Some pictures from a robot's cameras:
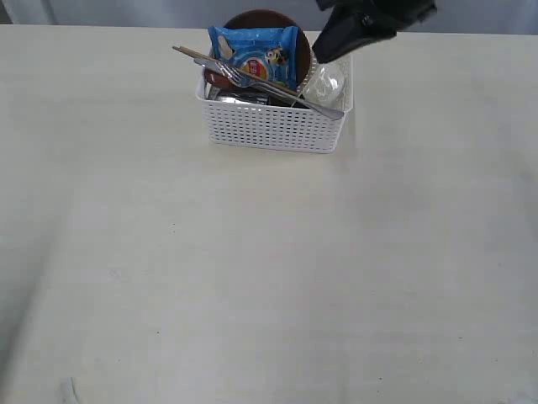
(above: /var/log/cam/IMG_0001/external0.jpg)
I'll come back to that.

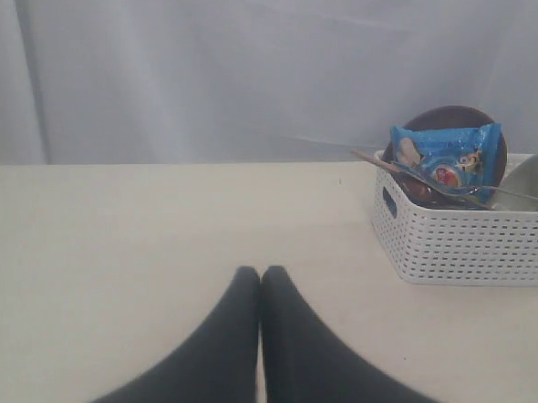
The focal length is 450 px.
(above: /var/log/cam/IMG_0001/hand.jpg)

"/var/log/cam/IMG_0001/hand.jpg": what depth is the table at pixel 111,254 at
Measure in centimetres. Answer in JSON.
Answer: {"estimate_cm": 48.5}
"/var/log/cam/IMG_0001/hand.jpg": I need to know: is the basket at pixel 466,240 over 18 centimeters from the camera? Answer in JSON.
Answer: {"estimate": true}
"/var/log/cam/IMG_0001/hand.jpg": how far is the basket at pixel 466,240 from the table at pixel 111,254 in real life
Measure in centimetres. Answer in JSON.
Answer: {"estimate_cm": 36.0}
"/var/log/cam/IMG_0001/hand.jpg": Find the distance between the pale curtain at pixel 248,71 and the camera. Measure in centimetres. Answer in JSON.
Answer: {"estimate_cm": 79.0}
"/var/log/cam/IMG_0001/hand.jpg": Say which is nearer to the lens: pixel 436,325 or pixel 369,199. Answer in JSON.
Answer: {"estimate": "pixel 436,325"}
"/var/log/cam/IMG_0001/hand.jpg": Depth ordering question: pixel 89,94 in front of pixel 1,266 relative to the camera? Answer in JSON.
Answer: {"estimate": false}
